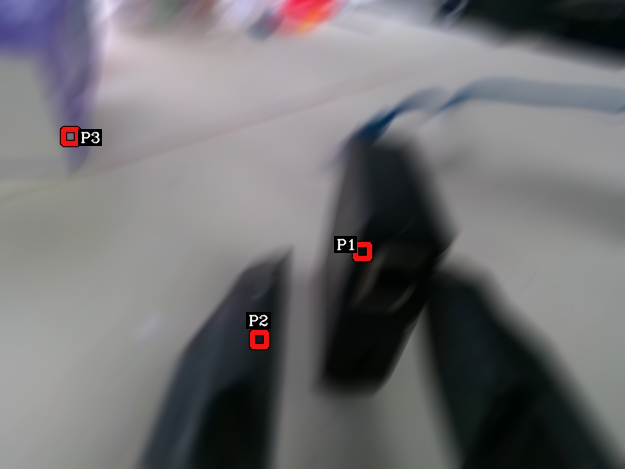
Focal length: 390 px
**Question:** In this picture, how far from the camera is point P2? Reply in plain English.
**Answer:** 6.7 centimetres, roughly.

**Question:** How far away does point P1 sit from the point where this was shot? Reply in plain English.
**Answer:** Depth: 8.0 centimetres.

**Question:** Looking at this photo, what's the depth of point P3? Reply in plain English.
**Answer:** Estimated at 16.7 centimetres.

